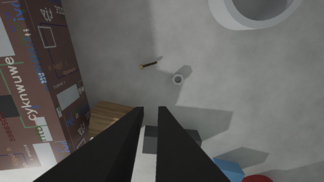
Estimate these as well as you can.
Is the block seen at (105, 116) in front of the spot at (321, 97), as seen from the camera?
Yes.
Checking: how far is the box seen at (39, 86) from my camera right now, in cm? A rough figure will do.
17 cm.
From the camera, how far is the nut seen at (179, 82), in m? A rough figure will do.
0.24 m.
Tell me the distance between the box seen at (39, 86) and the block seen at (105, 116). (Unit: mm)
81 mm.
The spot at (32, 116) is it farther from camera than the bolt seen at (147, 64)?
No.
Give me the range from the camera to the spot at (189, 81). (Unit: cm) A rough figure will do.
25 cm.
